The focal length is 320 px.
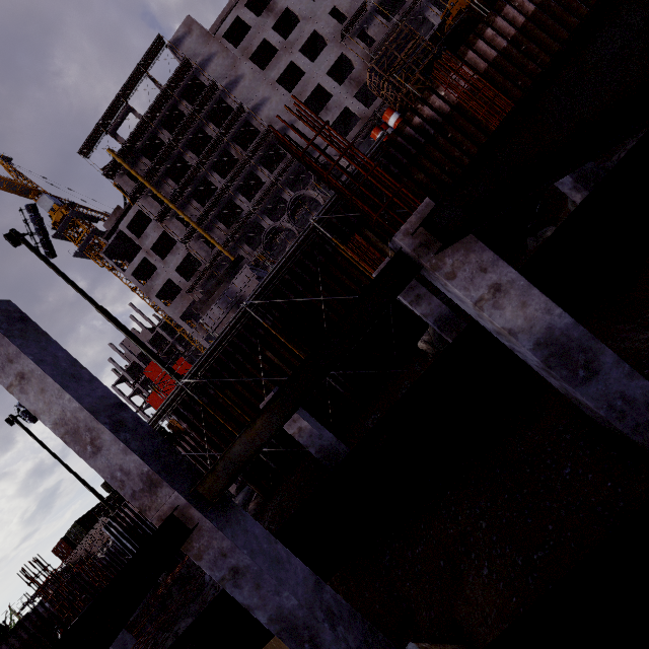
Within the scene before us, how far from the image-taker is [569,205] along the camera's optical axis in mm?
9969

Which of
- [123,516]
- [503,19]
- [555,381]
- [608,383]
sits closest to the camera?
[608,383]

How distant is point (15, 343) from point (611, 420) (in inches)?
306

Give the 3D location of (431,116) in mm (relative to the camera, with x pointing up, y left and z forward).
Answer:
(8118, -4167, 12641)

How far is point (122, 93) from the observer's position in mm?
36906

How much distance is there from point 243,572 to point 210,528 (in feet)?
2.44

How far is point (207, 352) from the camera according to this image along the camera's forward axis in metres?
12.9

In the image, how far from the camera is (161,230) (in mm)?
38781

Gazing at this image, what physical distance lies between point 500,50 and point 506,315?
1411cm

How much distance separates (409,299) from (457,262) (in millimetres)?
5021

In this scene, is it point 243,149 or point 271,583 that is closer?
point 271,583

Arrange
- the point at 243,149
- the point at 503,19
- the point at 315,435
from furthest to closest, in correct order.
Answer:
the point at 243,149
the point at 503,19
the point at 315,435

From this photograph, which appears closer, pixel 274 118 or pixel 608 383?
pixel 608 383

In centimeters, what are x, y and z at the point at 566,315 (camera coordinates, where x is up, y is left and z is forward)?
(10, -281, 377)

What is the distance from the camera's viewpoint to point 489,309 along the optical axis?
12.6 ft

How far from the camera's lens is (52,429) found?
14.9 feet

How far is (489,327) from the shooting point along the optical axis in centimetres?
424

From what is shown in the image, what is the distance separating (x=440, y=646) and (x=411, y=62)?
700 inches

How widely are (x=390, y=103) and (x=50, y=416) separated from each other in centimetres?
1651

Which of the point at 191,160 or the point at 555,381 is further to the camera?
the point at 191,160

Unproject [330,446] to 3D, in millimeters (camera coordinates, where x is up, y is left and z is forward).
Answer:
(-3507, -160, 9312)

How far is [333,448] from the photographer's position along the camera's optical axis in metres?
9.30

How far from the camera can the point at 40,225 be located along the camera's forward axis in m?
15.4
